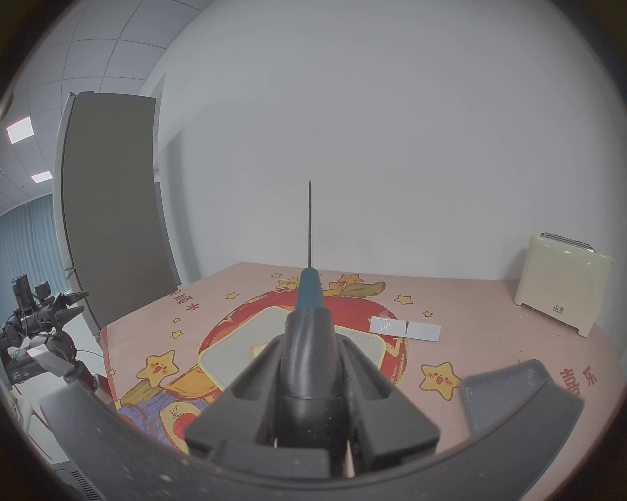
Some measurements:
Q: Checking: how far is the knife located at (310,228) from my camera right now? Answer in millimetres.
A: 539
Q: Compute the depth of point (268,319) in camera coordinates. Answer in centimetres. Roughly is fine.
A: 33
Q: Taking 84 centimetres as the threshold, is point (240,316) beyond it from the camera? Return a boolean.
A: false
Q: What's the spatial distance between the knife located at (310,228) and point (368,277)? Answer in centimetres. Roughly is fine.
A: 23
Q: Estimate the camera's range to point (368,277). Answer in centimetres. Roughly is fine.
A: 48
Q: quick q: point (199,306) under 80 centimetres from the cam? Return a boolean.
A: true
